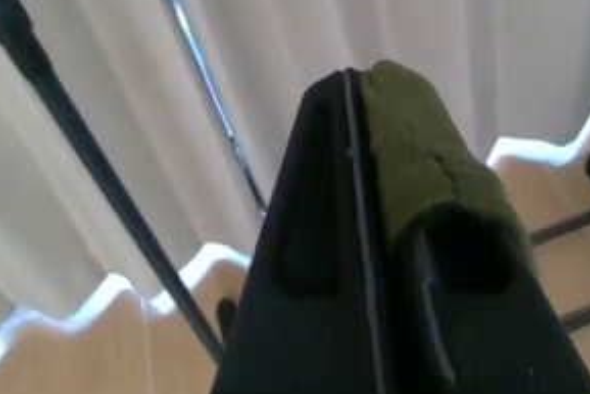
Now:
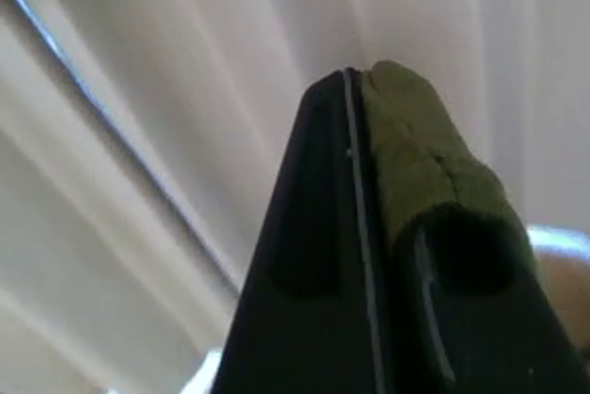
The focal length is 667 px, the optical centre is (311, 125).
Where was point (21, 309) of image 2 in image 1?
[50, 136]
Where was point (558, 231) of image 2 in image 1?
[528, 141]
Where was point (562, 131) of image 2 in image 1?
[530, 13]
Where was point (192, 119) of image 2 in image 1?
out of view
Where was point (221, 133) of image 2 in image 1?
out of view
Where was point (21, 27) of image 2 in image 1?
out of view
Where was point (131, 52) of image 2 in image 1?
out of view
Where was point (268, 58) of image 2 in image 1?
out of view
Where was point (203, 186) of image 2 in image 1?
[220, 19]
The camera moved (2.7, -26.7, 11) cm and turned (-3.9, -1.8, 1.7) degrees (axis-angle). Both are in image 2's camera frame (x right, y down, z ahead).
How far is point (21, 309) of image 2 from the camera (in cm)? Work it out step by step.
In image 1: (50, 136)
Lens distortion: small
Corrected for the turn = (50, 136) rotated by (3.9, 1.8, -1.7) degrees = (73, 98)
Disparity in y = 98 − 309 = -211 px
Pixels from centre = 98 − 125 = -27 px
Depth = (focal length × move down − pixels from centre × move ahead) ÷ disparity = (667 × (-26.7) − (-27) × 11) ÷ (-211) = (-17808.9 − (-297)) ÷ (-211) = -17511.9 ÷ (-211) = 83.0 cm
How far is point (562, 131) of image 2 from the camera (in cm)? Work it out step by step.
In image 1: (530, 13)
Lens distortion: small
Corrected for the turn = (530, 13) rotated by (3.9, 1.8, -1.7) degrees = (553, -43)
Disparity in y = -43 − 131 = -174 px
Pixels from centre = -43 − 125 = -168 px
Depth = (focal length × move down − pixels from centre × move ahead) ÷ disparity = (667 × (-26.7) − (-168) × 11) ÷ (-174) = (-17808.9 − (-1848)) ÷ (-174) = -15960.9 ÷ (-174) = 91.7 cm
